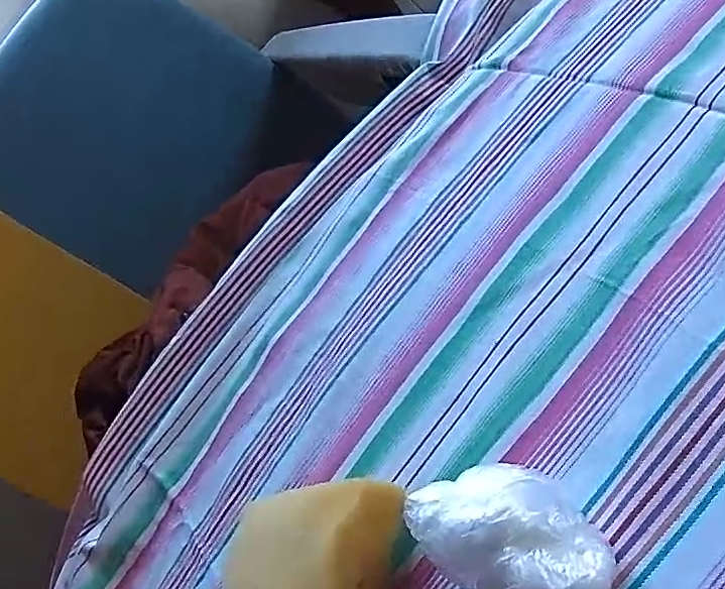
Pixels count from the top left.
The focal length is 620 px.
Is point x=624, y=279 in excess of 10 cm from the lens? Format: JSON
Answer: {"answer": true}
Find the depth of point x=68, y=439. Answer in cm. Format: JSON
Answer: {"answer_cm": 87.5}
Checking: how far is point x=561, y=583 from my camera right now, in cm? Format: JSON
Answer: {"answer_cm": 14.4}
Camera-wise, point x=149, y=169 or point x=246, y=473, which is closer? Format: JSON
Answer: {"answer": "point x=246, y=473"}
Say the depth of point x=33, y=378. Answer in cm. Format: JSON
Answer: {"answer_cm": 84.3}
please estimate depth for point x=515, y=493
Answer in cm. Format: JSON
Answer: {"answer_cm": 16.8}
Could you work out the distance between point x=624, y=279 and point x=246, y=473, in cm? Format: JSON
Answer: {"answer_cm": 21.7}
